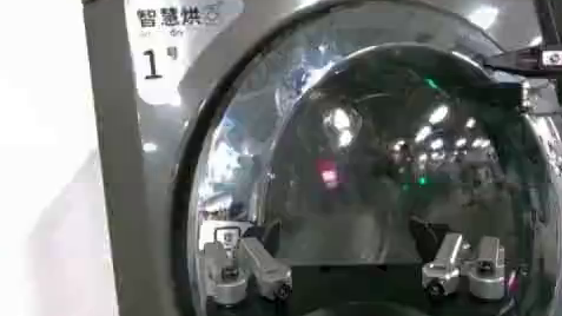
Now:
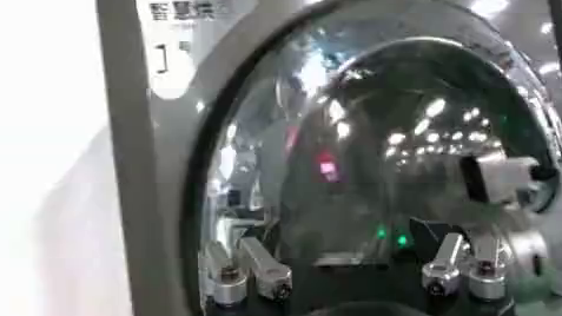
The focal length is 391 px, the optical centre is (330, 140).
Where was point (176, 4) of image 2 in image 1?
[163, 11]
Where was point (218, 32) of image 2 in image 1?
[205, 37]
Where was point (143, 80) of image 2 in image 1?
[130, 85]
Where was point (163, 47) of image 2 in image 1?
[150, 53]
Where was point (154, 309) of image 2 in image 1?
out of view
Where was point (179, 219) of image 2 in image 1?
[167, 226]
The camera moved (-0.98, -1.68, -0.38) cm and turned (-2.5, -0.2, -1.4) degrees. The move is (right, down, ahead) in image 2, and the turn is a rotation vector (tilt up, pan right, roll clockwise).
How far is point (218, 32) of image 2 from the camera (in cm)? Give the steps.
Same point in image 1: (205, 37)
Lens distortion: small
With the camera's turn undone = (205, 37) rotated by (2.5, 0.2, 1.4) degrees = (208, 16)
Shift in y = 16 − 32 = -16 px
Pixels from centre = 16 − 140 = -124 px
Depth = (focal length × move down − pixels from centre × move ahead) ÷ shift = (391 × (-1.68) − (-124) × (-0.38)) ÷ (-16) = (-656.88 − 47.12) ÷ (-16) = -704 ÷ (-16) = 44.0 cm
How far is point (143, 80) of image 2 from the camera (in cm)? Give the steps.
Same point in image 1: (130, 85)
Lens distortion: small
With the camera's turn undone = (130, 85) rotated by (2.5, 0.2, 1.4) degrees = (132, 63)
Shift in y = 63 − 80 = -17 px
Pixels from centre = 63 − 140 = -77 px
Depth = (focal length × move down − pixels from centre × move ahead) ÷ shift = (391 × (-1.68) − (-77) × (-0.38)) ÷ (-17) = (-656.88 − 29.26) ÷ (-17) = -686.14 ÷ (-17) = 40.4 cm
